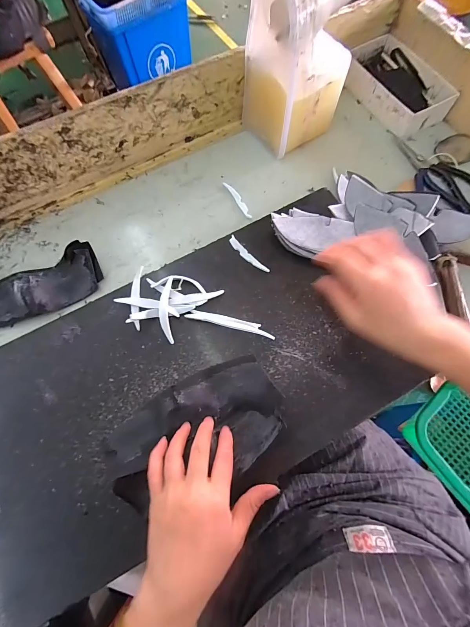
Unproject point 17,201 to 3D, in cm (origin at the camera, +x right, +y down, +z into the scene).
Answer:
(-34.7, -17.8, 44.8)

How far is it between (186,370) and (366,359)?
0.221 metres

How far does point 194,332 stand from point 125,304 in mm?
101

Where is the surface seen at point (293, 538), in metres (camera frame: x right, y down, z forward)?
(0.072, 0.278, 0.347)

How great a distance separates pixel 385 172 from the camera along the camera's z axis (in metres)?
0.473

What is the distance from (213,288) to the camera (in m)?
0.380

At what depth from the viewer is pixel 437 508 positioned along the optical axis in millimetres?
385

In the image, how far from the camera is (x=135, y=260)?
0.437 meters

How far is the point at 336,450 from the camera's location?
404 mm

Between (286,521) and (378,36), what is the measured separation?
815 millimetres

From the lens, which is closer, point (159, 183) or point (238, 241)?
point (238, 241)

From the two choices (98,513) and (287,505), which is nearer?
(98,513)

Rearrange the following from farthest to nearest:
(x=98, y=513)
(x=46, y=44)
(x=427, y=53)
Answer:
(x=46, y=44)
(x=427, y=53)
(x=98, y=513)

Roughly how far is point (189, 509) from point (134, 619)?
8.4 centimetres

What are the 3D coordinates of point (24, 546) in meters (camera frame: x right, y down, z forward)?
(-0.221, 0.245, 0.295)

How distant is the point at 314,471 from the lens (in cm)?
40.0

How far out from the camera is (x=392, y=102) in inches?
18.68

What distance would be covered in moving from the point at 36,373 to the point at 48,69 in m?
1.289

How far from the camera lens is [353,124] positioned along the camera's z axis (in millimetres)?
511

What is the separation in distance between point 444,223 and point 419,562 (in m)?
0.407

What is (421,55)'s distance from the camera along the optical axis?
48.2 centimetres

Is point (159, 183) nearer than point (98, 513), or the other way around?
point (98, 513)

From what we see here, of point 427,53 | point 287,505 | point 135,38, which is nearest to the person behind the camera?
point 287,505
